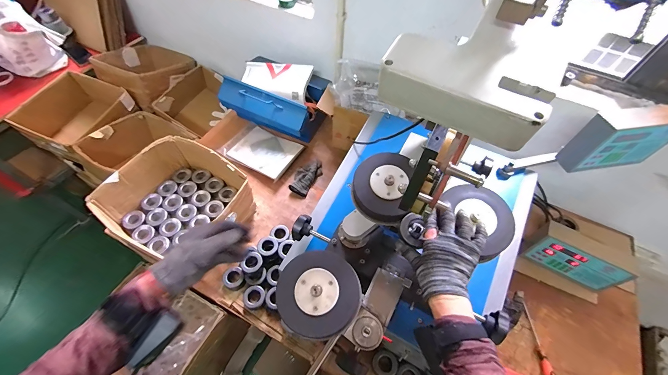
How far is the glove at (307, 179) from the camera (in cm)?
105.8
